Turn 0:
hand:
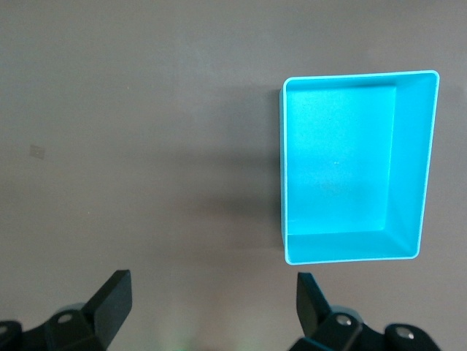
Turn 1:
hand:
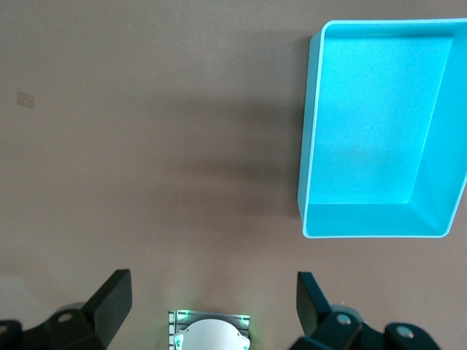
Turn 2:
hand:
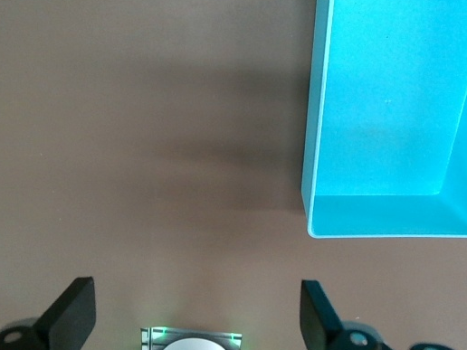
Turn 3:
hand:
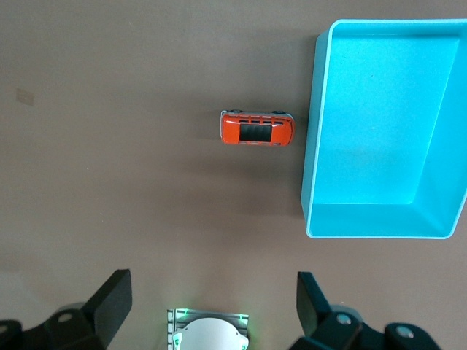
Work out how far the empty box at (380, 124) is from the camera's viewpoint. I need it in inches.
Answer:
Approx. 19.2 inches.
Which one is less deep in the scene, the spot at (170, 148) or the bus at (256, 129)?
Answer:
The bus at (256, 129).
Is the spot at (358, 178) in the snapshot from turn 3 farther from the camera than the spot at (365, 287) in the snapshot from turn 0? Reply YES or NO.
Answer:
NO.
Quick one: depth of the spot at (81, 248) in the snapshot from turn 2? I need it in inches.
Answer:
Approx. 23.6 inches.
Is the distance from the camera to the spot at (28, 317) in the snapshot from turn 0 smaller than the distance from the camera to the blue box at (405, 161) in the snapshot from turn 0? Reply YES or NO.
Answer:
NO.
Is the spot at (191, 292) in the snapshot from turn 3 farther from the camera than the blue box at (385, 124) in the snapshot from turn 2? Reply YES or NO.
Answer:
YES.
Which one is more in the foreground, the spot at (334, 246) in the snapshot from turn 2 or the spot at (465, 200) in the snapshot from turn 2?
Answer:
The spot at (465, 200) in the snapshot from turn 2.
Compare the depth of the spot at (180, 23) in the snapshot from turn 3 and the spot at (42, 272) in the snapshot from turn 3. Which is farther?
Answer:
The spot at (42, 272) in the snapshot from turn 3.
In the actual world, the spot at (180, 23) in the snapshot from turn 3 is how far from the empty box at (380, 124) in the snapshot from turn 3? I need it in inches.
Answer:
Approx. 14.6 inches.
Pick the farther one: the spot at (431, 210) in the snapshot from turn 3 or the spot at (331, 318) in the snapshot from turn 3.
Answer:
The spot at (431, 210) in the snapshot from turn 3.
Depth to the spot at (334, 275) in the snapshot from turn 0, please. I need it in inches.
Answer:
Approx. 24.5 inches.
